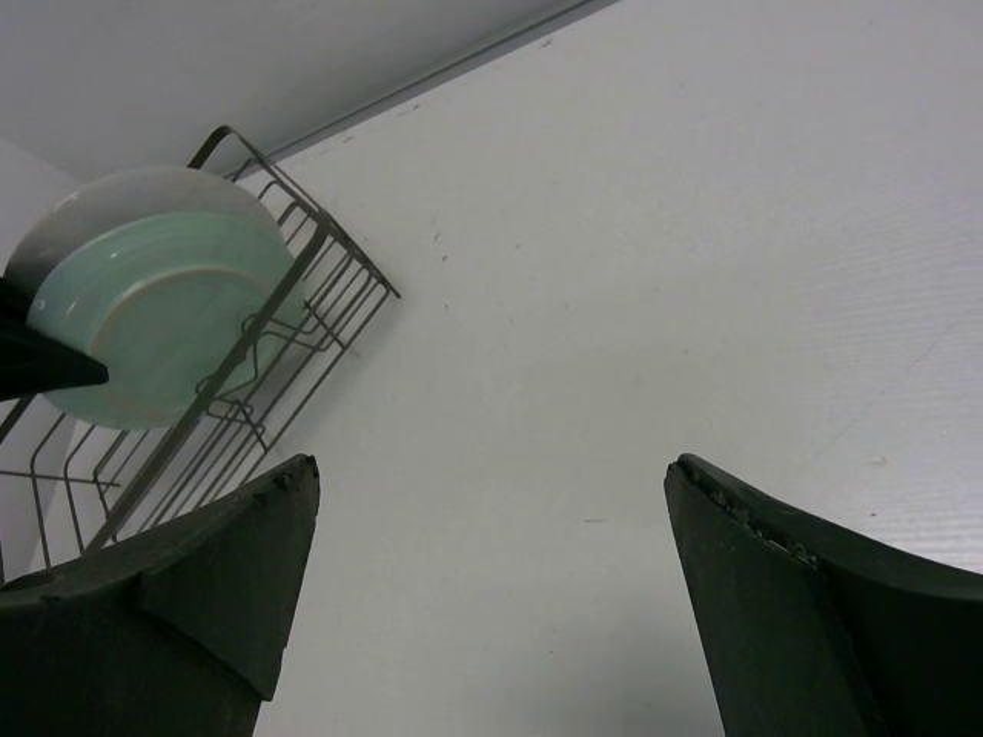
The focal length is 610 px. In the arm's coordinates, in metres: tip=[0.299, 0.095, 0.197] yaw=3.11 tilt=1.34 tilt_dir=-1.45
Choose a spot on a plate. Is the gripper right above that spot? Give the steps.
Plate: at (158, 295)
Spot straight below the gripper: (714, 568)
Gap right in the image ≈ -0.299 m
Gap up in the image ≈ 0.185 m
Image right, in the arm's axes = (cos(yaw), sin(yaw)) = (cos(3.11), sin(3.11)) = (-1.000, 0.032)
Image up, in the arm's axes = (-sin(yaw), cos(yaw)) = (-0.032, -1.000)
Move = gap right × image right + gap up × image up = -0.299 × (-1.000, 0.032) + 0.185 × (-0.032, -1.000) = (0.293, -0.195) m
Target = tip + move = (0.299, 0.095) + (0.293, -0.195) = (0.592, -0.100) m
Distance to move = √(0.293² + (-0.195)²) = 0.352 m
Lined up (within 0.02 m)? 0.352 ≥ 0.02, so no
